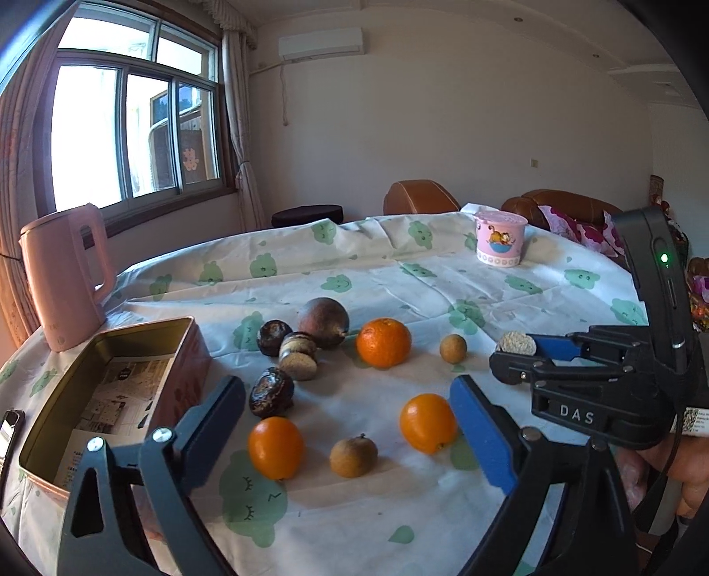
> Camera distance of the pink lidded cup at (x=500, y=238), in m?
0.393
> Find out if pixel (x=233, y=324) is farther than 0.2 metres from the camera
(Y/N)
Y
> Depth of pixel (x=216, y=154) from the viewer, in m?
1.845
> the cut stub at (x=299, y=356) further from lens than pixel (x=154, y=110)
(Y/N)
N
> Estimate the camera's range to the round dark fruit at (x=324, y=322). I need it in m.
0.233
